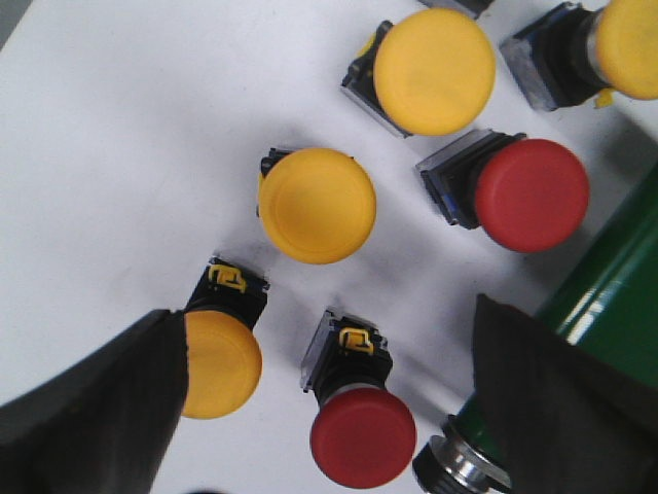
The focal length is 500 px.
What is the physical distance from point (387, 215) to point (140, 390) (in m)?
0.169

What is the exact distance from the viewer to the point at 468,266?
0.828 feet

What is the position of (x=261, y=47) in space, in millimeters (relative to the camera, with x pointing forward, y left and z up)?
(223, 30, 78)

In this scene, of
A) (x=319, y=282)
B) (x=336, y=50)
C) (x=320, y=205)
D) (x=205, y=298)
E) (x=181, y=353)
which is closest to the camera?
(x=181, y=353)

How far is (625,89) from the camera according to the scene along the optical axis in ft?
0.548

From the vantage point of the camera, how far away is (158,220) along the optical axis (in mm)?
233

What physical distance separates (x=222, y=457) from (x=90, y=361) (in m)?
0.200

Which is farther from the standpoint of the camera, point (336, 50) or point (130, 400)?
point (336, 50)

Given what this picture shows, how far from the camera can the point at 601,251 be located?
189 mm

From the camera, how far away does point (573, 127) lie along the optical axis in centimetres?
24.3

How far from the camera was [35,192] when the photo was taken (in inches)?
8.88

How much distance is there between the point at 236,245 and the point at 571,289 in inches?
5.66

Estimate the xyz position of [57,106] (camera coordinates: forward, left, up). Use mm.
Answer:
(220, 118, 51)

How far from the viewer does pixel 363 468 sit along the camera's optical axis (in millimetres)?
181

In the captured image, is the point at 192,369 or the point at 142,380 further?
the point at 192,369

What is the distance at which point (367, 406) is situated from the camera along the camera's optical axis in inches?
6.98

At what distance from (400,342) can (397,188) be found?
0.258 ft

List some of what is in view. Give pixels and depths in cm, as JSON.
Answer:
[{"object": "red button", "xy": [362, 436], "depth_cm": 17.9}, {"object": "white table", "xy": [123, 153], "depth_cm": 22.6}]
